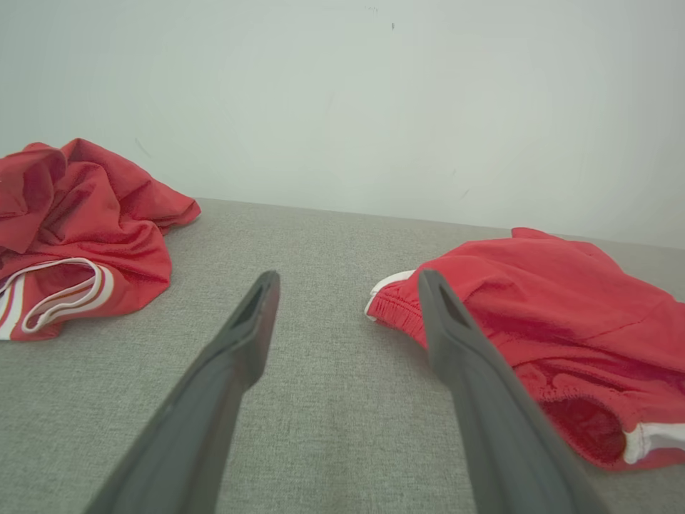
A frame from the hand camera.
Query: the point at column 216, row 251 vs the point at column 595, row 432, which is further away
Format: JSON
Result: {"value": "point at column 216, row 251"}
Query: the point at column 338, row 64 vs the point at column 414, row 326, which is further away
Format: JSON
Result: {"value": "point at column 338, row 64"}
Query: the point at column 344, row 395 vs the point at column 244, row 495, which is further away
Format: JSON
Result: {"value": "point at column 344, row 395"}
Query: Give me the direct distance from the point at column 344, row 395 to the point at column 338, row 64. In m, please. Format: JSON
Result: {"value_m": 0.494}
